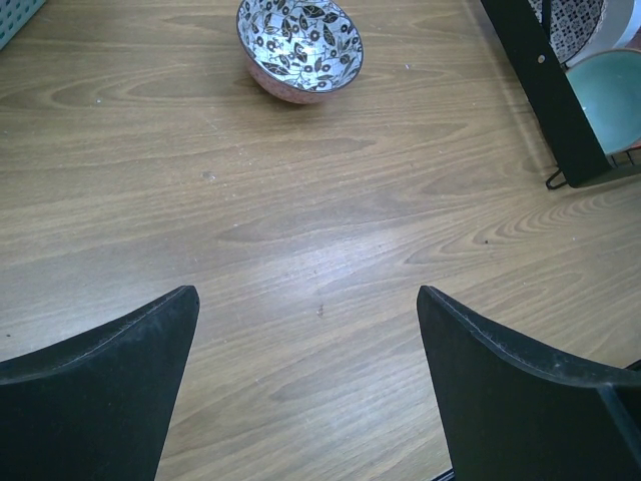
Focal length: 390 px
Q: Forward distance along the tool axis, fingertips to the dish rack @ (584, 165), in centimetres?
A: 26.8 centimeters
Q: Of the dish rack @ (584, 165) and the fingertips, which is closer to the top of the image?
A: the dish rack @ (584, 165)
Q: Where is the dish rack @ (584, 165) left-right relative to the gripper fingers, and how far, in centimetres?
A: 30.1 centimeters to the right
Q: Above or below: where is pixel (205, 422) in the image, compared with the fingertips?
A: below
